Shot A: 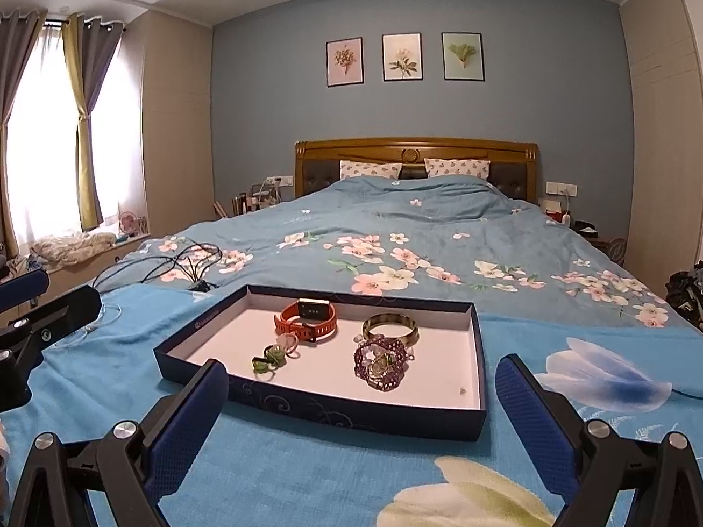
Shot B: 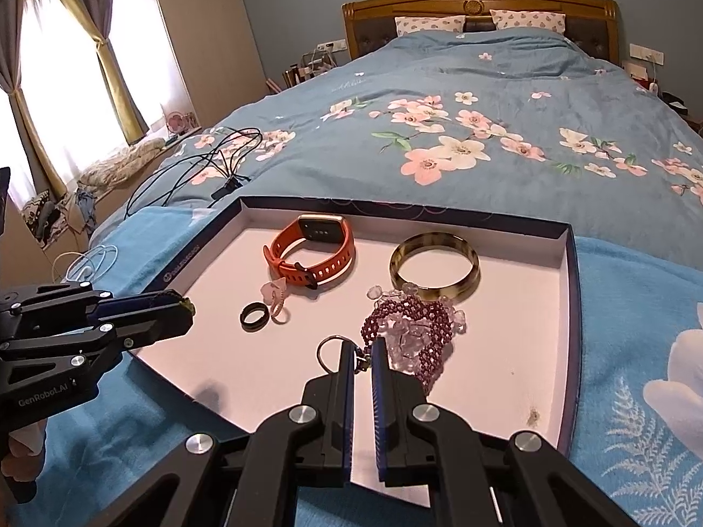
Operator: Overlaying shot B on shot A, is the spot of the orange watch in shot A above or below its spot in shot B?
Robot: below
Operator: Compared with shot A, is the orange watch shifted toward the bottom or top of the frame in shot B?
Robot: top
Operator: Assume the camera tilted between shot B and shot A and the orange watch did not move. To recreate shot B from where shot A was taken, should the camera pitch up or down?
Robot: down
